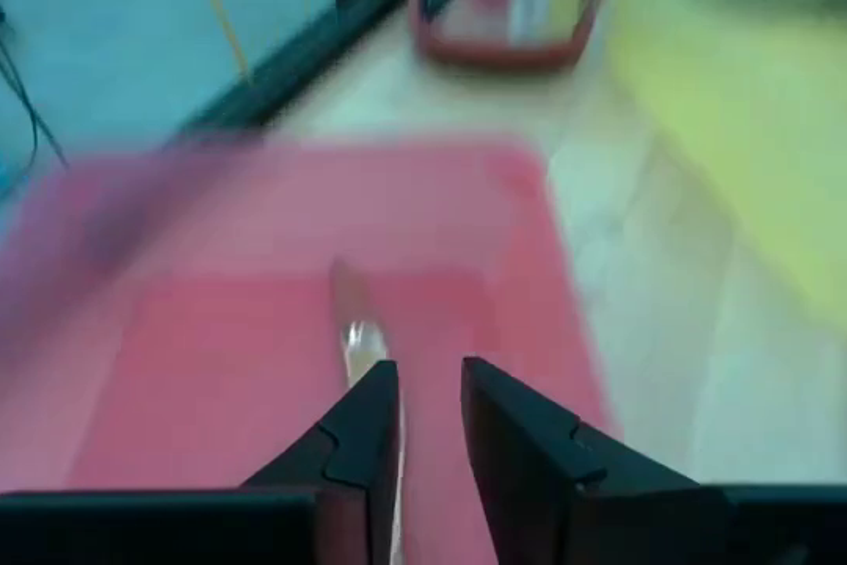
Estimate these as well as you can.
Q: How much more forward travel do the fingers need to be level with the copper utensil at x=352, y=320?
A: 10.2 cm
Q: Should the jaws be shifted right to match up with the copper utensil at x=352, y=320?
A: no
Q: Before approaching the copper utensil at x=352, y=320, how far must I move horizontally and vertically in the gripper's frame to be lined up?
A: left: 2.1 cm and down: 3.1 cm
